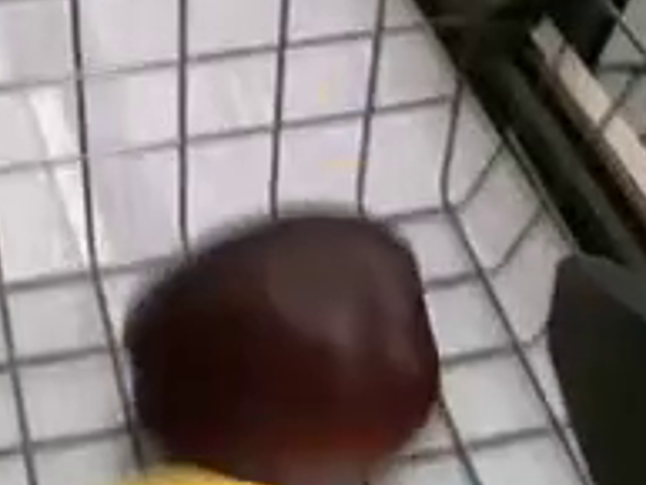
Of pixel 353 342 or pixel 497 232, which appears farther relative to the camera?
pixel 497 232

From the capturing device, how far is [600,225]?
36.9cm

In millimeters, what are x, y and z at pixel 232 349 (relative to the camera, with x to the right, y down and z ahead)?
(-23, 26, 270)

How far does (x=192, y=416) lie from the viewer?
0.912 feet

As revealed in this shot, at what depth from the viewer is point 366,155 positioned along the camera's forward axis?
352 millimetres

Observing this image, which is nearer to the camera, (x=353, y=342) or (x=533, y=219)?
(x=353, y=342)

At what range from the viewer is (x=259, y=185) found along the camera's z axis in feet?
1.23

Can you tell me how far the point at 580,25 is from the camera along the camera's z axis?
414 millimetres

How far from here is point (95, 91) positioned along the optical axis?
391mm

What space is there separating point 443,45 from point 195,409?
206mm

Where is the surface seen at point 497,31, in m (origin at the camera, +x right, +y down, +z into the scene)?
(0.063, -0.079, 0.412)

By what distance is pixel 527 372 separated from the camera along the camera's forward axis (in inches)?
13.64

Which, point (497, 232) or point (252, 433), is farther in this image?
point (497, 232)

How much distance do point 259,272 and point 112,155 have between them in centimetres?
12.3

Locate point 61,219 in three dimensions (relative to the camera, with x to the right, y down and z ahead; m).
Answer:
(-0.087, -0.007, 0.354)

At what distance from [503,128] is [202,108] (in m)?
0.11

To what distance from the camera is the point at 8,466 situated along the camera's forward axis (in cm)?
29.9

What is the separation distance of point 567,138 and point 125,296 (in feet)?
0.53

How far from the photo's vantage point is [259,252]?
276 millimetres

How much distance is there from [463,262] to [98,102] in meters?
0.14

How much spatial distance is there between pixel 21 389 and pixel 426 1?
0.752 ft
